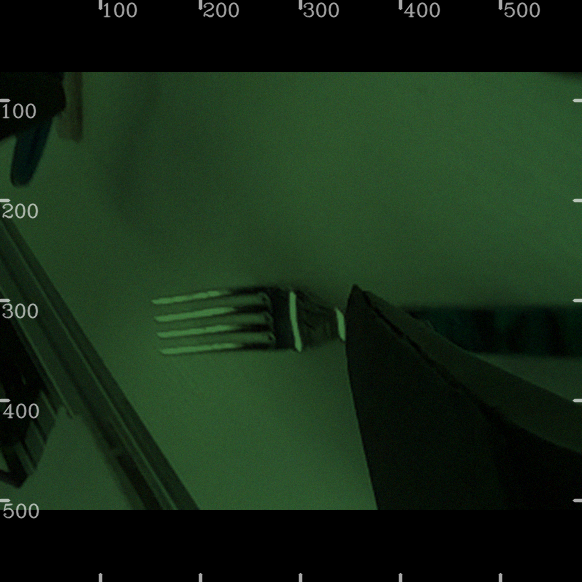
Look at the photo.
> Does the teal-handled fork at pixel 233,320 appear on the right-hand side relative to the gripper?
yes
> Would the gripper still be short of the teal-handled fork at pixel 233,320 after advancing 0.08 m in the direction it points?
no
